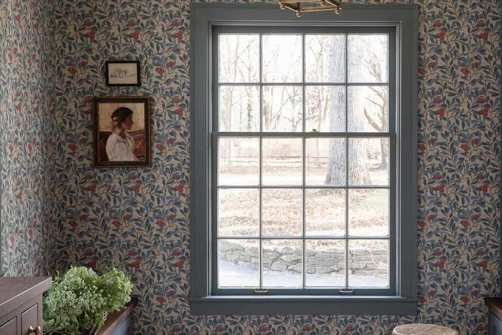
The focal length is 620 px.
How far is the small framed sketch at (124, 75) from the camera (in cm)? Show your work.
Edges: (104, 73), (140, 73)
Actual span ≈ 24.9 cm
Span in the image = 140 - 104 = 36 px
Depth = focal length · actual span / span in the image = 620 · 24.9 / 36 = 428.8 cm
